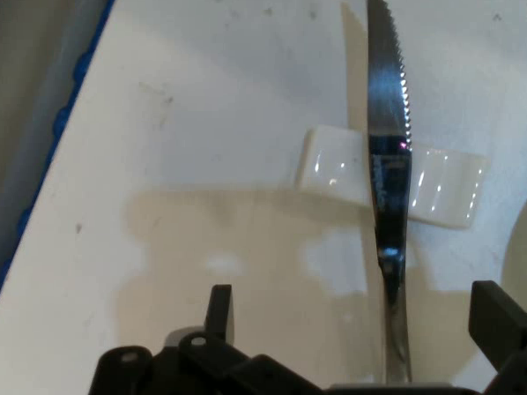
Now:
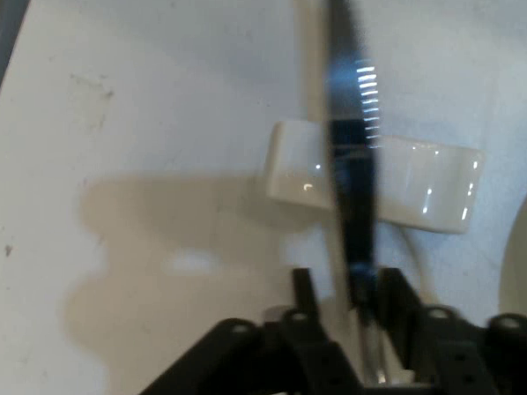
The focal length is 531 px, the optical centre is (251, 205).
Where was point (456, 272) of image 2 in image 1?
[462, 264]
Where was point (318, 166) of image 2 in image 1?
[342, 164]
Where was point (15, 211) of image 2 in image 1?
[87, 195]
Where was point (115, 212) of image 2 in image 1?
[169, 199]
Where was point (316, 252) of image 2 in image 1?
[340, 241]
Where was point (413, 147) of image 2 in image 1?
[428, 152]
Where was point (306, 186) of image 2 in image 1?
[331, 181]
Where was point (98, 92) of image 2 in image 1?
[160, 97]
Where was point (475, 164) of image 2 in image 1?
[480, 169]
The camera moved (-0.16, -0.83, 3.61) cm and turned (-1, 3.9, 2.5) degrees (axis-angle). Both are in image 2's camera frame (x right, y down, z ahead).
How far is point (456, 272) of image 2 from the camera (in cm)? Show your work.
Match in image 1: (462, 264)
Lens distortion: small
With the camera's turn undone = (462, 264) rotated by (1, -3.9, -2.5) degrees = (423, 245)
Shift in x = 423 − 456 = -33 px
Pixels from centre = 423 − 251 = 172 px
Depth = (focal length × move right − pixels from centre × move ahead) / shift = (531 × (-0.16) − 172 × 3.61) / (-33) = (-84.96 − 620.92) / (-33) = -705.88 / (-33) = 21.4 cm
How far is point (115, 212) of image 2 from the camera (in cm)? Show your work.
Match in image 1: (169, 199)
Lens distortion: small
With the camera's turn undone = (169, 199) rotated by (1, -3.9, -2.5) degrees = (131, 194)
Shift in y = 194 − 212 = -18 px
Pixels from centre = 194 − 205 = -11 px
Depth = (focal length × move down − pixels from centre × move ahead) / shift = (531 × (-0.83) − (-11) × 3.61) / (-18) = (-440.73 − (-39.71)) / (-18) = -401.02 / (-18) = 22.3 cm
